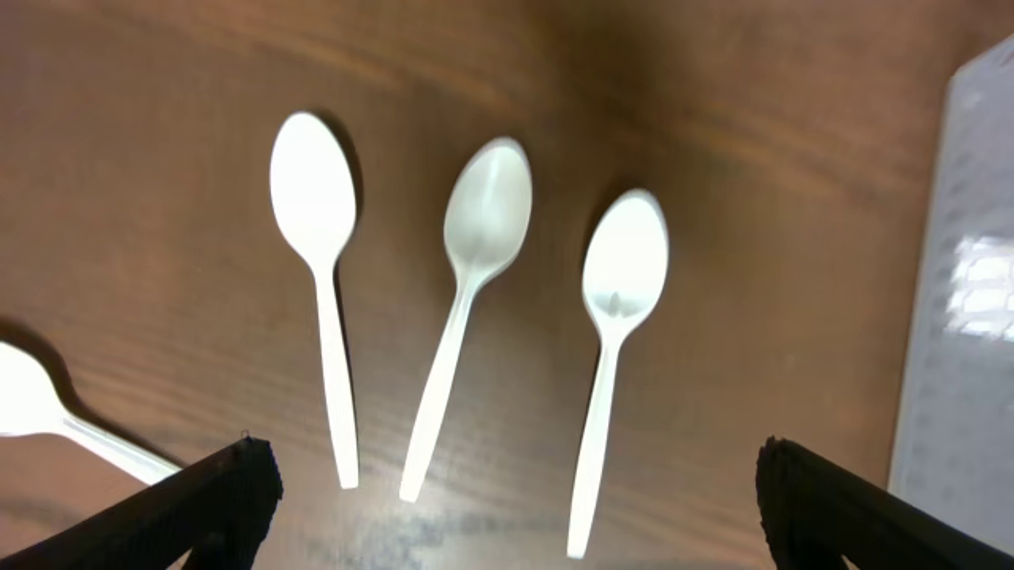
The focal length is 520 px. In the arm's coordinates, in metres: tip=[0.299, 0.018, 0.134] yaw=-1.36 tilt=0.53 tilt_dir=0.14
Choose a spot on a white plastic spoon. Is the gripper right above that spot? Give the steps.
White plastic spoon: pixel (628, 250)
Where the gripper would land: (496, 379)
Gap right in the picture ≈ 0.060 m
Gap up in the picture ≈ 0.060 m
Picture right, in the arm's axes = (cos(yaw), sin(yaw)) = (cos(-1.36), sin(-1.36)) = (0.209, -0.978)
Picture up, in the arm's axes = (-sin(yaw), cos(yaw)) = (0.978, 0.209)
Move = gap right * picture right + gap up * picture up = 0.060 * (0.209, -0.978) + 0.060 * (0.978, 0.209) = (0.071, -0.046) m
New position = tip + move = (0.299, 0.018) + (0.071, -0.046) = (0.370, -0.028) m
Distance to move = sqrt(0.071^2 + (-0.046)^2) = 0.085 m
Lined up (within 0.02 m)? 0.085 >= 0.02, so no
